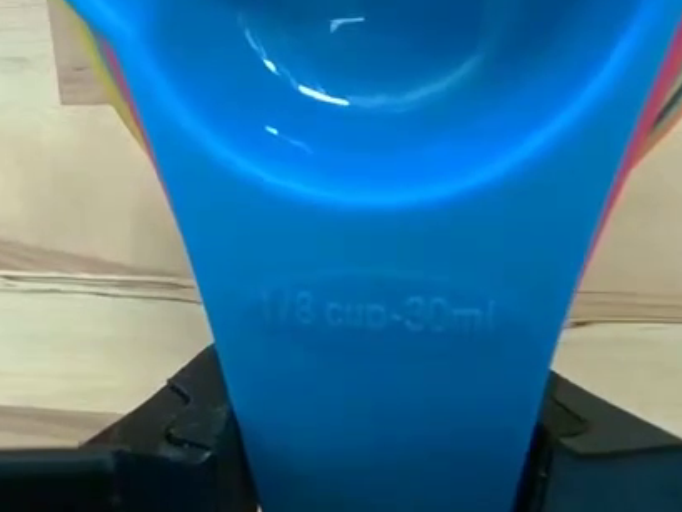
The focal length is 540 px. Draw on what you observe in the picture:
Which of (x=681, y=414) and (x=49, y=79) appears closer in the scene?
(x=49, y=79)

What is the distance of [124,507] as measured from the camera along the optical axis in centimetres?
3.5

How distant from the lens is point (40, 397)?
0.16m

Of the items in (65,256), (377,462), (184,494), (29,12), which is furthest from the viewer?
(65,256)

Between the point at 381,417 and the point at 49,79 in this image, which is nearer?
the point at 381,417

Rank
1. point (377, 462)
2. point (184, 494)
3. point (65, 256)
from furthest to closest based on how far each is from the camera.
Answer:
point (65, 256)
point (377, 462)
point (184, 494)

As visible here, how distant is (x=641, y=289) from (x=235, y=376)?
11.3 cm

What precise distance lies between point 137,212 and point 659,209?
4.99 inches

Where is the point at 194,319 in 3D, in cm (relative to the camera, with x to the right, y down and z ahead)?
(-4.0, 1.7, 14.6)

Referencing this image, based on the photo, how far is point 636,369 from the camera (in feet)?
0.48

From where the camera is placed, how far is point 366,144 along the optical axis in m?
0.06

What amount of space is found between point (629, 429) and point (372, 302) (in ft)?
0.11

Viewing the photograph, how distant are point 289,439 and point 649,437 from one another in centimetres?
4.2

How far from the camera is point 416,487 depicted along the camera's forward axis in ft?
0.23

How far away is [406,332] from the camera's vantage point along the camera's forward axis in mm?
61

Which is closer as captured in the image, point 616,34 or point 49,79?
point 616,34

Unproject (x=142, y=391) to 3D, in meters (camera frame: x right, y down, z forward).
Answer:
(-0.058, 0.039, 0.154)

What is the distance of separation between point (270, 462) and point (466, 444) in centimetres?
2.5

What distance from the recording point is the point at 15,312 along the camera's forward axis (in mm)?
147

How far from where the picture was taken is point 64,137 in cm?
13.0

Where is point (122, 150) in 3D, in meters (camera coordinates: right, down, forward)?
(-0.055, -0.026, 0.131)

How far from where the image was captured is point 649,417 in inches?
5.93

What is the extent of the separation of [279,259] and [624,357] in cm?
12.0
